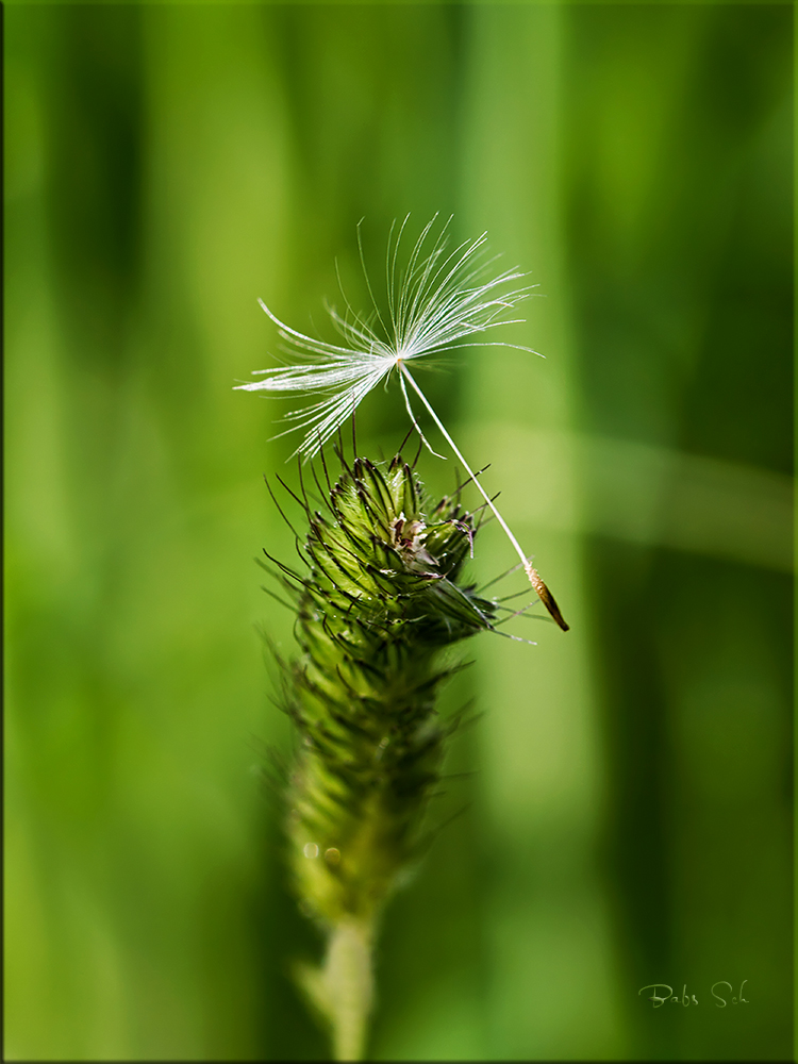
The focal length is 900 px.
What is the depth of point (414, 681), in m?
0.040
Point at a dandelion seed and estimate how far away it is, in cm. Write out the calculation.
Location: (400, 338)
Edge pixels: (311, 456), (483, 233)
Span in pixels = √((483 − 311)² + (456 − 233)²) = 282 px
True span ≈ 1.3 cm
Distance from the camera = focal length × true span ÷ span in pixels = 900 × 1.3 ÷ 282 = 4.1 cm
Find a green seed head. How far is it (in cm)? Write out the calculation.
Location: (371, 683)
Edge pixels: (343, 919), (400, 460)
Span in pixels = √((400 − 343)² + (919 − 460)²) = 463 px
True span ≈ 2.0 cm
Distance from the camera = focal length × true span ÷ span in pixels = 900 × 2.0 ÷ 463 = 3.9 cm
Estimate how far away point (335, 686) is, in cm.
4.1
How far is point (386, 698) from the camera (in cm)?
4.0
